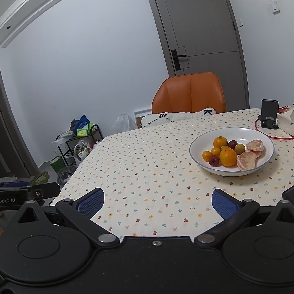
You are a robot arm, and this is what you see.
1. I'd like the distance from the camera to the white bowl @ (265, 140). Give it in millimeters.
approx. 345 mm
2. Could you estimate how far the phone stand @ (269, 112) is from the camera in millimeters?
approx. 459 mm
3. the tissue pack @ (292, 119) or the surface at (213, 29) nearer to camera
the tissue pack @ (292, 119)
4. Camera-to-surface at (26, 113) range in millimeters?
approx. 2236 mm
5. Which has more distance from the camera: the surface at (52, 106) or the surface at (170, 99)?
the surface at (52, 106)
6. depth from camera for the surface at (134, 225)
Give it in millimeters.
approx. 289 mm
